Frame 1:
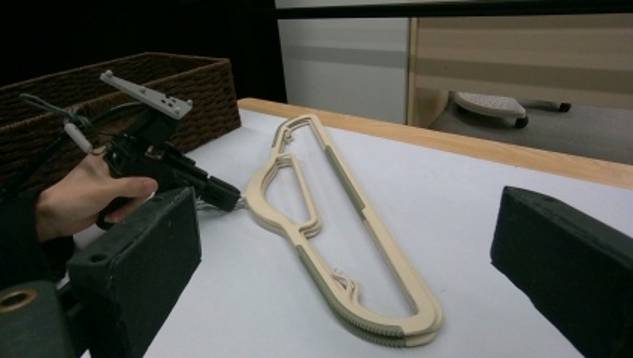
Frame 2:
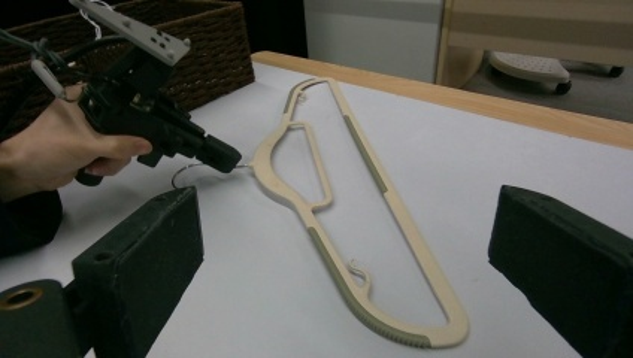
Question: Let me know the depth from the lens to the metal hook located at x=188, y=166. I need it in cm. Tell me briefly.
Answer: The metal hook located at x=188, y=166 sits about 36.7 centimetres away.

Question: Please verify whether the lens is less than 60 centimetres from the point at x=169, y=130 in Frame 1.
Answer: Yes.

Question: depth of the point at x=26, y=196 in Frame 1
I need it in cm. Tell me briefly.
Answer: Depth: 29.2 centimetres.

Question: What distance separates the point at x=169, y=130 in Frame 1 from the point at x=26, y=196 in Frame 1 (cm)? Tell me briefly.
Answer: Close to 13.6 centimetres.

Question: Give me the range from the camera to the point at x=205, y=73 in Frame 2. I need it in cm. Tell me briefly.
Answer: 46.9 centimetres.

